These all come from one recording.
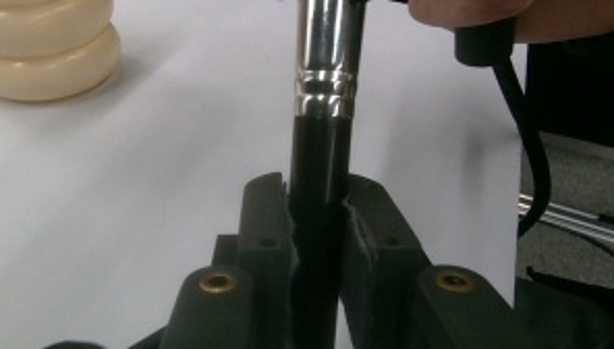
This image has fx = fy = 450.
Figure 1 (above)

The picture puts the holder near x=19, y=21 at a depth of 246 millimetres.
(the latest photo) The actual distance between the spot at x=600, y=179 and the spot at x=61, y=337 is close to 1521 millimetres.
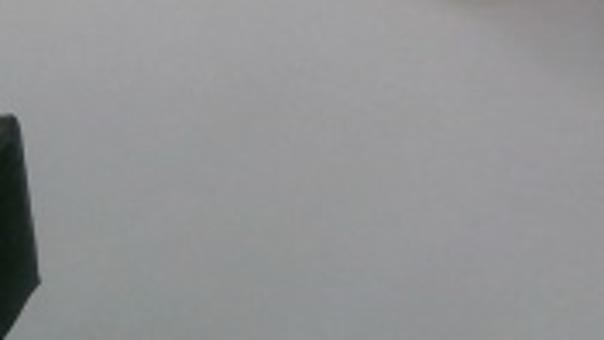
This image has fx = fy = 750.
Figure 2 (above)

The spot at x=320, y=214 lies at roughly 257 millimetres from the camera.
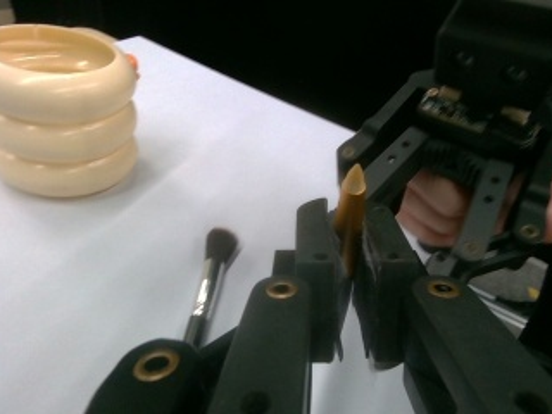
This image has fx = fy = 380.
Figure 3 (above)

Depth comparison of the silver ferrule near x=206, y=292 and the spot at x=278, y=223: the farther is the spot at x=278, y=223.
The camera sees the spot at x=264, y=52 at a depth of 955 millimetres.
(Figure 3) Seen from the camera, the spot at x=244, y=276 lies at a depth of 282 millimetres.
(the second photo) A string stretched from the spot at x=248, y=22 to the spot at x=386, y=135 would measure 109 millimetres.
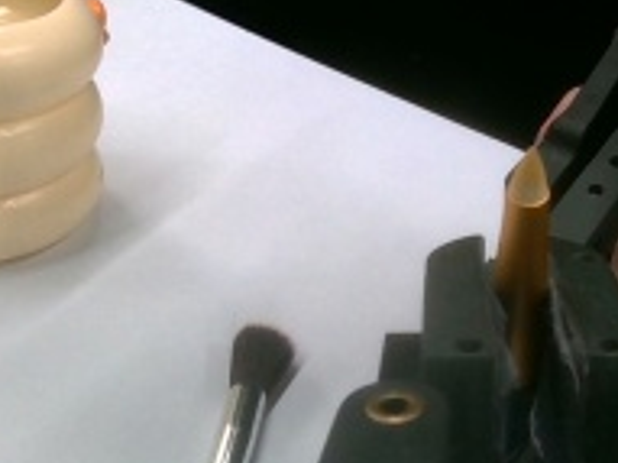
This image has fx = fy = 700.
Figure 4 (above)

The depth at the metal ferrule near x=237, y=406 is 260 millimetres.
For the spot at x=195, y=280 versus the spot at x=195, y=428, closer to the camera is the spot at x=195, y=428.
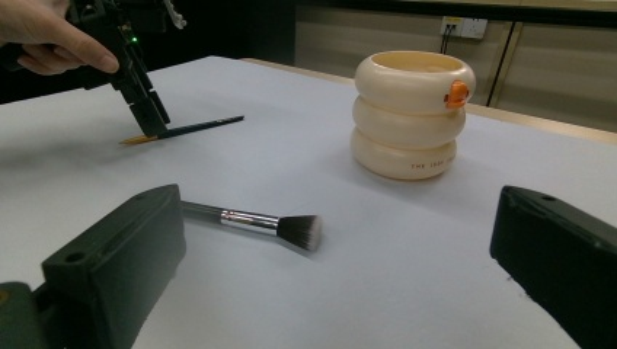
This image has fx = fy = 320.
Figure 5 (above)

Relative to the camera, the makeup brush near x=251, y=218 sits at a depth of 234 millimetres.
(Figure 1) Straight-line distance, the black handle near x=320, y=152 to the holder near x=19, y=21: 248 millimetres.
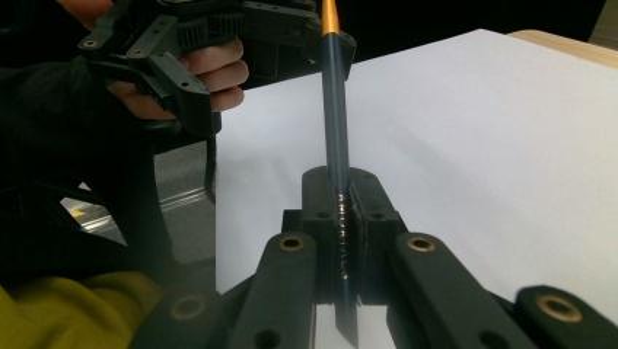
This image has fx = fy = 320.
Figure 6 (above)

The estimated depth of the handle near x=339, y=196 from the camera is 93 millimetres.
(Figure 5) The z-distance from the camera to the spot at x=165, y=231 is 76 millimetres.
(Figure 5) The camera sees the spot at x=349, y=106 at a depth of 452 millimetres.
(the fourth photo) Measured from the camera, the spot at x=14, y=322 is 290 millimetres away.
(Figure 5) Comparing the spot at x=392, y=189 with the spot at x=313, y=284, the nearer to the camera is the spot at x=313, y=284.
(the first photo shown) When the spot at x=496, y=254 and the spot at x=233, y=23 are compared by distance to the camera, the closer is the spot at x=496, y=254.
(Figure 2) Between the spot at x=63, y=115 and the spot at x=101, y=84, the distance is 25 millimetres.
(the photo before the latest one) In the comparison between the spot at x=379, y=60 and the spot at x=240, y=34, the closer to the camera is the spot at x=379, y=60.
